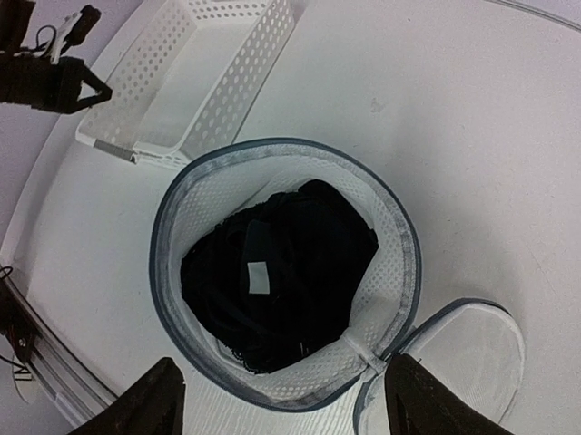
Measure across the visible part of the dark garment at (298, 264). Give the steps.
True size ~ 13.8 cm
Endpoints: (213, 333), (359, 216)
Apparent size = sqrt((359 - 213)**2 + (333 - 216)**2) = 187 px
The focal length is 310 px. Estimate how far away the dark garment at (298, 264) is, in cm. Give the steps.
Distance = focal length * true size / apparent size = 310 * 13.8 / 187 = 22.9 cm
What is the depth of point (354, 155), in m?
0.311
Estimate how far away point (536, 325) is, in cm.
21.0
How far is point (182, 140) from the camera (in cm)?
28.7
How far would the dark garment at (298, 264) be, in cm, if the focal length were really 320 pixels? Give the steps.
Distance = focal length * true size / apparent size = 320 * 13.8 / 187 = 23.6 cm
